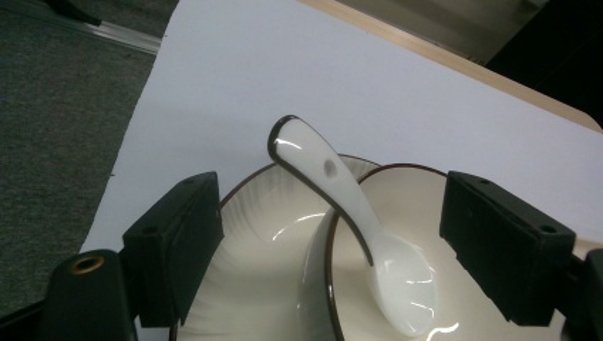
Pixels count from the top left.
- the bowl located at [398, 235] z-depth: 0.158 m
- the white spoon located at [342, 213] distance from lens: 0.107 m
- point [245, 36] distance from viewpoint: 0.262 m
